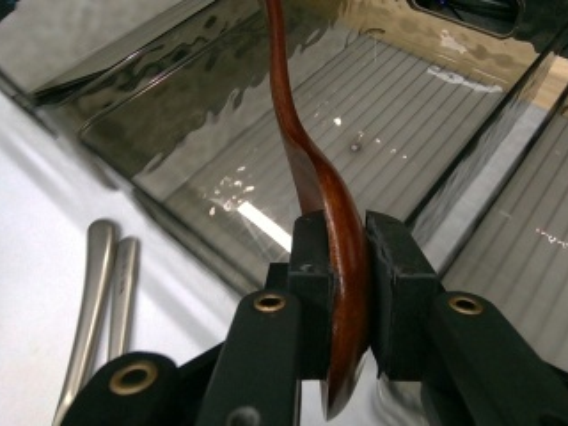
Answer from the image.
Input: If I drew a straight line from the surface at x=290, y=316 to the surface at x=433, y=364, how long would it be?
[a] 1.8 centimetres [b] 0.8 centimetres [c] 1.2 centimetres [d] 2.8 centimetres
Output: [d]
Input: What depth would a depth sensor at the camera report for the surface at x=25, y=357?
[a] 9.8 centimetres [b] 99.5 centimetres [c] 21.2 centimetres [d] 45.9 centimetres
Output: [c]
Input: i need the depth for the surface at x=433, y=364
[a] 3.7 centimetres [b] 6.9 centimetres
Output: [b]
